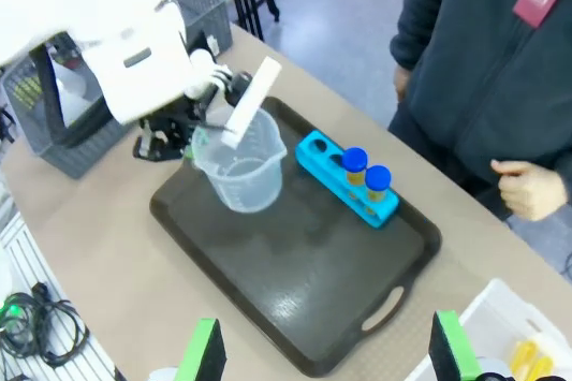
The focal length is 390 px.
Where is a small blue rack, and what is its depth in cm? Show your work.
Location: (317, 152)
Endpoints: (302, 140), (390, 215)
Apparent span = sqrt((390 - 302)**2 + (215 - 140)**2) = 116 px
True span ~ 17.1 cm
Depth = focal length * true span / apparent span = 390 * 17.1 / 116 = 57.5 cm
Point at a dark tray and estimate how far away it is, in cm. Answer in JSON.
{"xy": [303, 265], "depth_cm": 57.6}
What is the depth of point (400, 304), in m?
0.52
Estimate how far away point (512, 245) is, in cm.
57.7
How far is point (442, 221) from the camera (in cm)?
59.6
